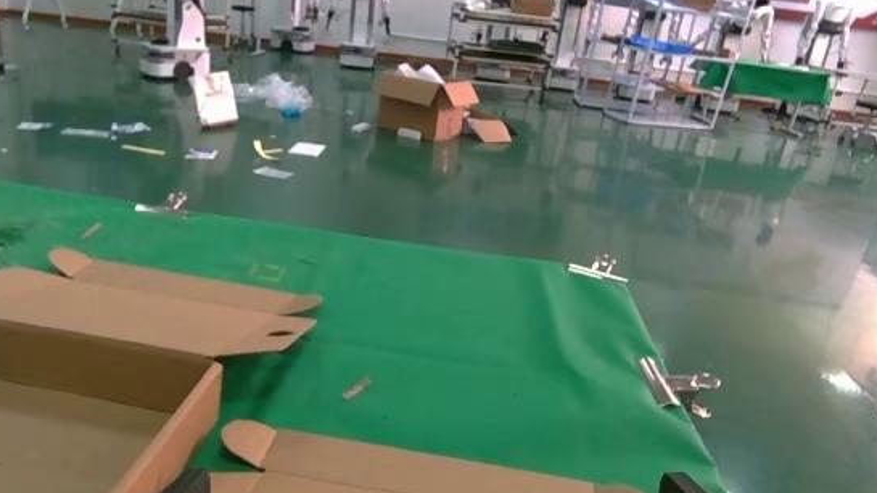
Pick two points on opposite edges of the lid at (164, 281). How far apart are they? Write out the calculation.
True size ~ 29.3 cm
Opposite edges: (52, 261), (312, 309)
Size in pixels = sqrt((312 - 52)**2 + (309 - 261)**2) = 264 px
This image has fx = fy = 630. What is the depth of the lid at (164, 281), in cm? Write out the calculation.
Distance = focal length * true size / size in pixels = 630 * 29.3 / 264 = 69.9 cm
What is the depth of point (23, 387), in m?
0.501
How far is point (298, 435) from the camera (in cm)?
48.2
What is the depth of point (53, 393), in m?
0.496
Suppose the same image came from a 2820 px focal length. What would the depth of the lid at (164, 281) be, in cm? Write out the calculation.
Distance = focal length * true size / size in pixels = 2820 * 29.3 / 264 = 313.0 cm
